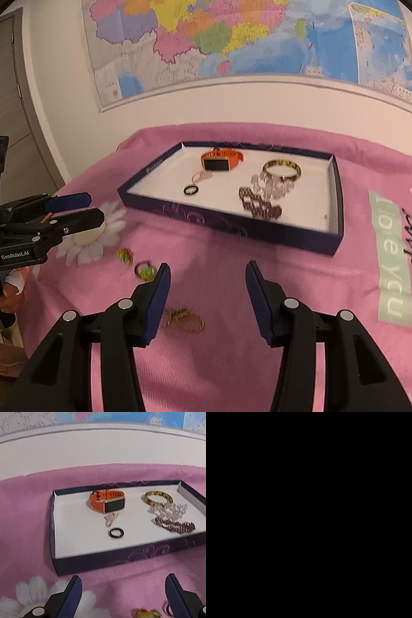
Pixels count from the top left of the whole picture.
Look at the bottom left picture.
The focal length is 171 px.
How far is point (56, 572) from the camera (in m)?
0.189
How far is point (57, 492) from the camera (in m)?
0.311
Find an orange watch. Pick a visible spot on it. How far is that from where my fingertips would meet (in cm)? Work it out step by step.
Where the fingertips would meet: pixel (122, 578), depth ≈ 13.1 cm
Orange watch: pixel (108, 501), depth ≈ 29.1 cm
Forward = object depth - fingertip depth = 29.1 - 13.1 = 16.0 cm
Right of the fingertips ≈ -2.5 cm
Down from the fingertips ≈ -9.2 cm
Straight-line distance = sqrt(forward^2 + right^2 + down^2) = sqrt(16.0^2 + (-2.5)^2 + (-9.2)^2) = 18.6 cm
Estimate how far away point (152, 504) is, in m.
0.331
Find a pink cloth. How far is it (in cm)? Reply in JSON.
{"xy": [11, 521], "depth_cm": 27.1}
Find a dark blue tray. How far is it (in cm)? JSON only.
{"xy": [149, 553], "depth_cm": 21.8}
